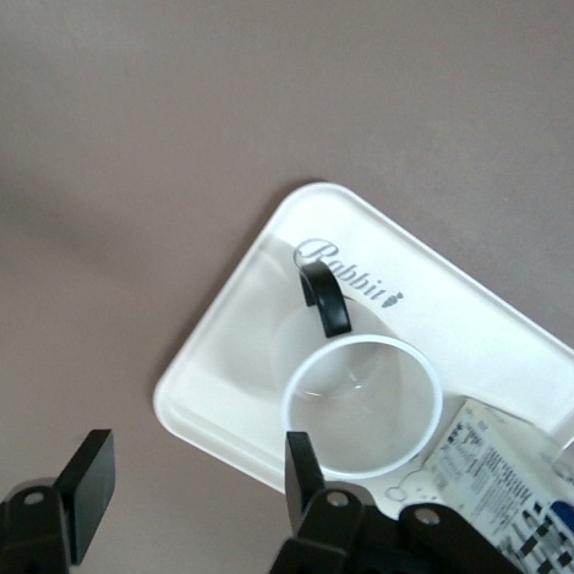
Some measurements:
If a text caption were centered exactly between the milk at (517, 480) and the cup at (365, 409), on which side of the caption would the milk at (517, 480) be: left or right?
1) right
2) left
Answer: 1)
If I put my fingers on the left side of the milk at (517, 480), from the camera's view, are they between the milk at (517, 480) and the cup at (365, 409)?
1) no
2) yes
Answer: 2)
